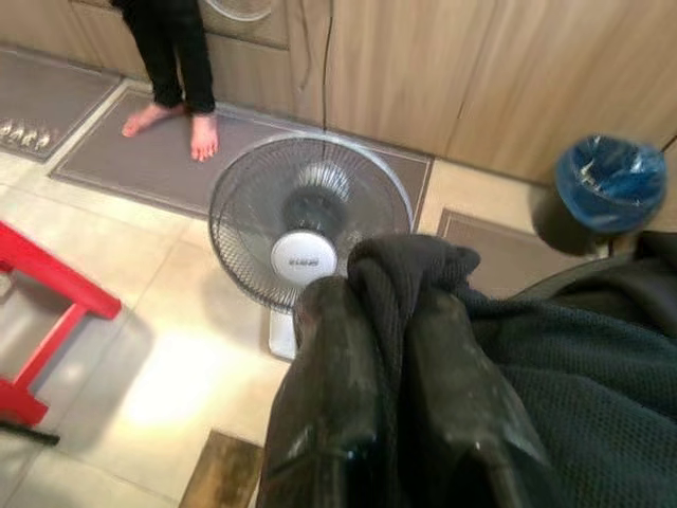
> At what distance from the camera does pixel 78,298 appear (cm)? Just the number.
87.0
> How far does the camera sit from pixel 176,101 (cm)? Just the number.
122.4
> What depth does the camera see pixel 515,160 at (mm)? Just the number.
1144
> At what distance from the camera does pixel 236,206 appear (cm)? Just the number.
64.3
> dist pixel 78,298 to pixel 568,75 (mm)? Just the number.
1118
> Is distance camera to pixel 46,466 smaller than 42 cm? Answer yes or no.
no
